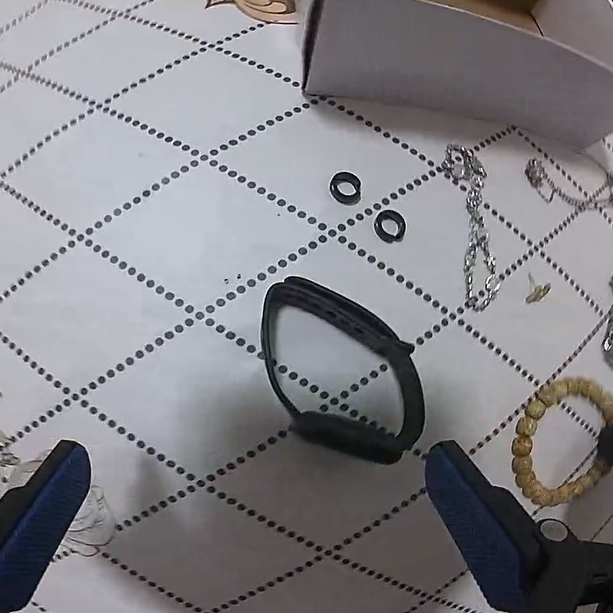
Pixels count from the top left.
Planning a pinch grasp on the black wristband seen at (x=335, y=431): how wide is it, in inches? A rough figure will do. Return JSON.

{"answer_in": 3}

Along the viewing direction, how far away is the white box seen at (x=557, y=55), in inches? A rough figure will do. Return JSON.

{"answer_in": 4}

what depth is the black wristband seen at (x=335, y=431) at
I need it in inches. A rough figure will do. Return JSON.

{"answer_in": 6}

